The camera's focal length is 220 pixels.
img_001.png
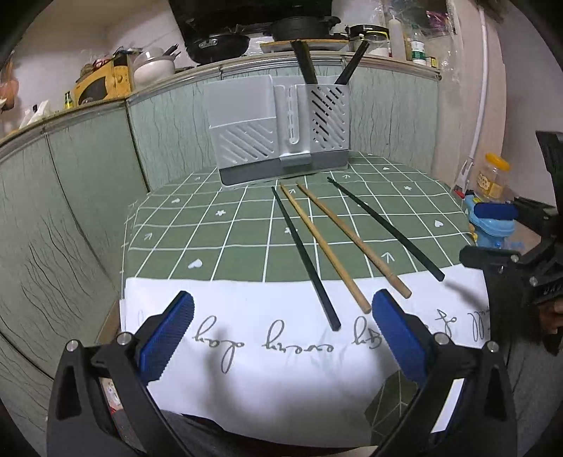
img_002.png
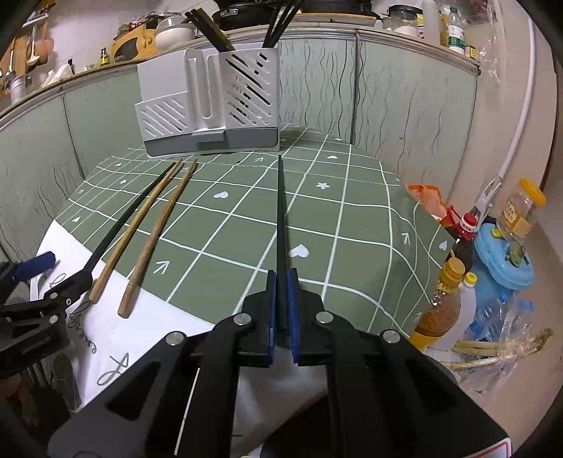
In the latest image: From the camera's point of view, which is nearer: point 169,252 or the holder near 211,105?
point 169,252

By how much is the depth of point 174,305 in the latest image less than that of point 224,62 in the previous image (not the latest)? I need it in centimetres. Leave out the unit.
46.2

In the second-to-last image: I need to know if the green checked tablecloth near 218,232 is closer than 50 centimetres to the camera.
yes

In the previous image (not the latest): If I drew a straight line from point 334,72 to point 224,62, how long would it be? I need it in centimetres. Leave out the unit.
40.2

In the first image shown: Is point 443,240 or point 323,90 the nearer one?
point 443,240

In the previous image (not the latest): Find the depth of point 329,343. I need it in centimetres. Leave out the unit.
13.3

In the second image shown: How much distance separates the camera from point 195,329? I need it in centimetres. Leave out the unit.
11.3

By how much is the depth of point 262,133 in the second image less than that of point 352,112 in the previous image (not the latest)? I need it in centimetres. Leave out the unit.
37.8

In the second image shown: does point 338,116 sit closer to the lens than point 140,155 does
no

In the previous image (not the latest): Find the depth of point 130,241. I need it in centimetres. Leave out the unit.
25.4

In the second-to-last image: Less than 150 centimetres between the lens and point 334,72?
yes

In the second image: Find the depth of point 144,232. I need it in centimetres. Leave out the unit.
18.1

